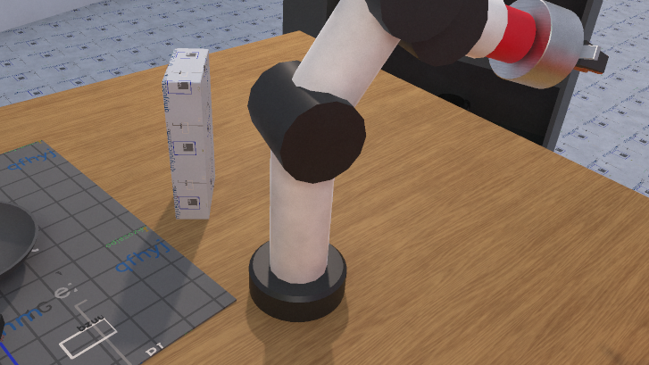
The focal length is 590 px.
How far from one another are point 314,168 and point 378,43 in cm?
11.1

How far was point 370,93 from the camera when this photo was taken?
99.8 centimetres

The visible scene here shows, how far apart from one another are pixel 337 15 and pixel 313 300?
26.2 centimetres

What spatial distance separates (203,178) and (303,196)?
0.633 feet

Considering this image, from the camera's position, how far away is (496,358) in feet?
1.818

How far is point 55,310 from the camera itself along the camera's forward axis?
566mm

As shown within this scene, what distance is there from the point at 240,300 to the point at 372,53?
0.938ft

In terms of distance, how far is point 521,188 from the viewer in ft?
2.586

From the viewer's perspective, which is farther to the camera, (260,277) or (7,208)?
(7,208)

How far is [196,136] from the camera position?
63.0cm

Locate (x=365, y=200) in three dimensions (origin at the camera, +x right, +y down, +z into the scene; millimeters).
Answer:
(52, 23, 746)

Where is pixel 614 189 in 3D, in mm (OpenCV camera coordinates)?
(393, 10, 800)

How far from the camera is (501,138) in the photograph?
896 millimetres

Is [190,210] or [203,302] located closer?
[203,302]

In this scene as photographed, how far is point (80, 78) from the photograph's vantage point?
8.386 feet

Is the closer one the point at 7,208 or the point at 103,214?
the point at 7,208

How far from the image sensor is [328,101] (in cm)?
45.0

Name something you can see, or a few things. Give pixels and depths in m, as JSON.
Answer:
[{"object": "box", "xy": [190, 132], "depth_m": 0.626}]
